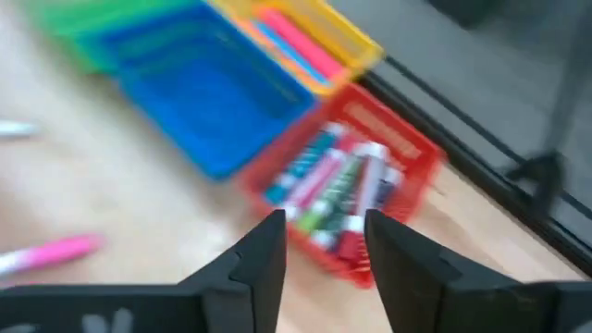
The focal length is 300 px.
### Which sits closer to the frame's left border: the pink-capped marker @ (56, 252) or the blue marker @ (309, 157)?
the pink-capped marker

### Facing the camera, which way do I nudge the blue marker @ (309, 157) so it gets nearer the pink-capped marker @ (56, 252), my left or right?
right

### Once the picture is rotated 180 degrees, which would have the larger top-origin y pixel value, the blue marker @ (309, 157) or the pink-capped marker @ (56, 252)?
the blue marker

